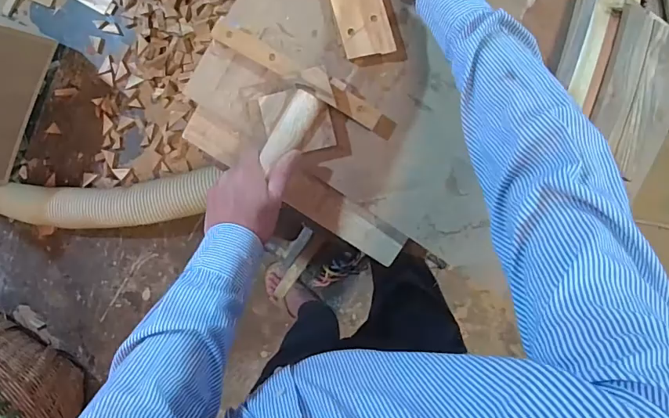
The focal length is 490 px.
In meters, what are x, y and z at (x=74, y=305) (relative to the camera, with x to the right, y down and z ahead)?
(-0.934, 0.356, 1.546)

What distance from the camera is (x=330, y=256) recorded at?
33.43 inches

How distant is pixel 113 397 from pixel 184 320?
0.352 ft

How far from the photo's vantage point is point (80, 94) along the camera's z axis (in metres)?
1.462

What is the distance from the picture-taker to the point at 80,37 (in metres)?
1.428

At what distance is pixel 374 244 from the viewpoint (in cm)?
65.4

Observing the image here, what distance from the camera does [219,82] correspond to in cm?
60.7

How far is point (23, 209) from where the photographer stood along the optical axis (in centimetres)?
151.7

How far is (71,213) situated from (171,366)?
1271 millimetres

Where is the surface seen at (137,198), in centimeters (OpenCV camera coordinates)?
(-61.5, -3.2, 142.9)

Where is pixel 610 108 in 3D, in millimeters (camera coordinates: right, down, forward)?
(326, -115, 489)

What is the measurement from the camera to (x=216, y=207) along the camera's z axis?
1.879 ft

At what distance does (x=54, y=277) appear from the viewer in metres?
1.544

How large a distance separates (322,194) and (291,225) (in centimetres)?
29.1

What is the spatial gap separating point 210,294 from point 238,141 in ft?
0.787

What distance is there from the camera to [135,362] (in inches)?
15.94

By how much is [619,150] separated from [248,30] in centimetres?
48.6

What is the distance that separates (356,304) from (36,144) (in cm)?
127.5
